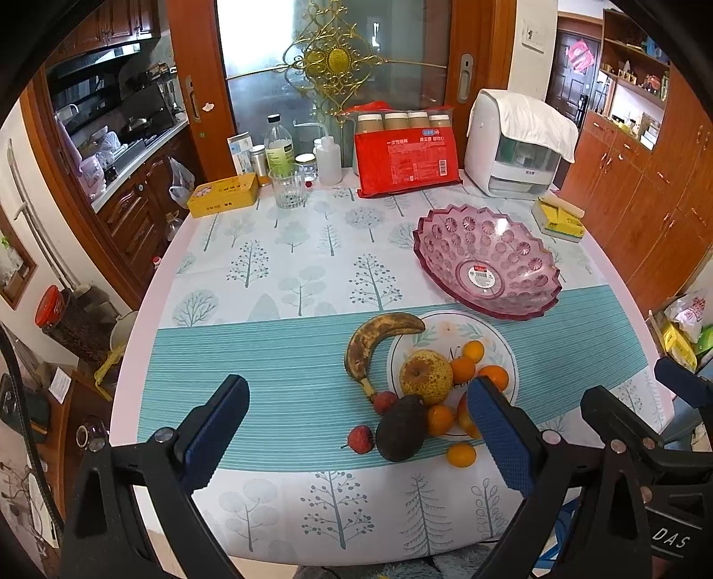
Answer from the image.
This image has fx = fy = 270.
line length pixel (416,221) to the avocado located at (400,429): 44cm.
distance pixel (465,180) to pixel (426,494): 76cm.
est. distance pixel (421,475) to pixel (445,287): 25cm.
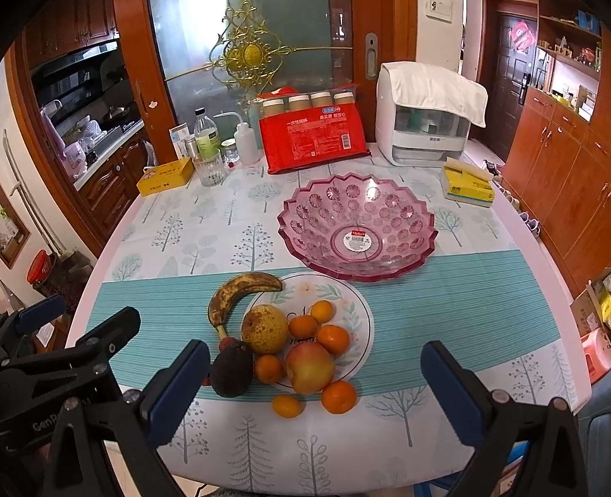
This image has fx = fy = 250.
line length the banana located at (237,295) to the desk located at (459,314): 37cm.
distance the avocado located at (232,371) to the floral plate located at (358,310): 21cm.
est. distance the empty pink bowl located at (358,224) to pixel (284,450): 42cm.
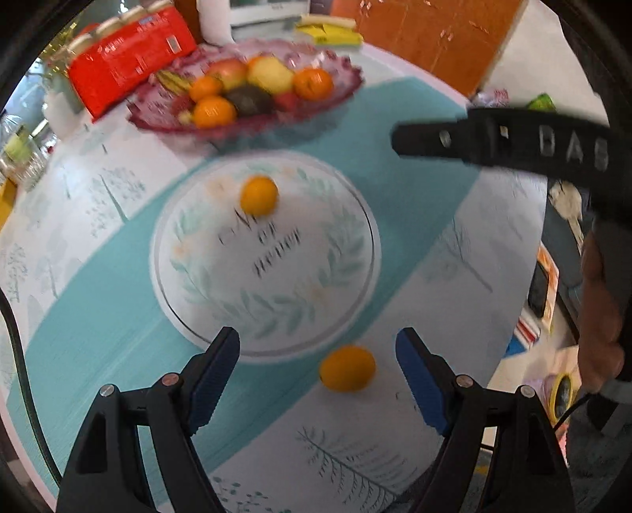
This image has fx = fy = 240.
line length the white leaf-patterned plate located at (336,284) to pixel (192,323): 12cm.
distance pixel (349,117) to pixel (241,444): 37cm.
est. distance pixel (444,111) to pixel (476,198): 22cm.
